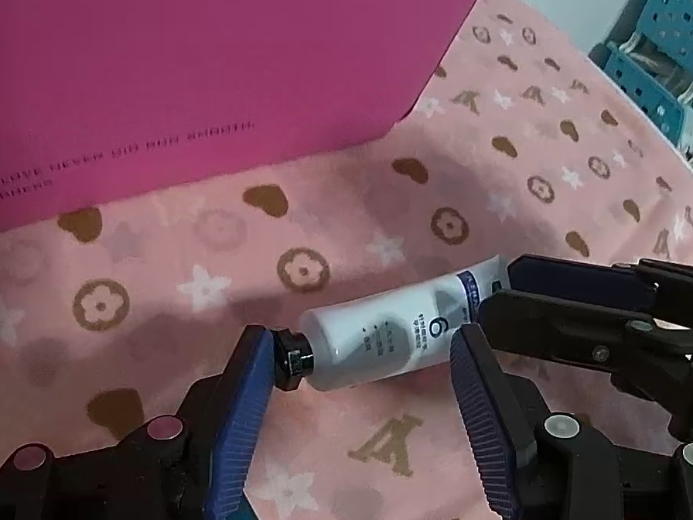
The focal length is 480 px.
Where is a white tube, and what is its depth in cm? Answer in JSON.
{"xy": [394, 332], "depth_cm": 13.1}
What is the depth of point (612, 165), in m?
0.320
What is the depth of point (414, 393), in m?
0.165
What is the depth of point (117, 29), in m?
0.115
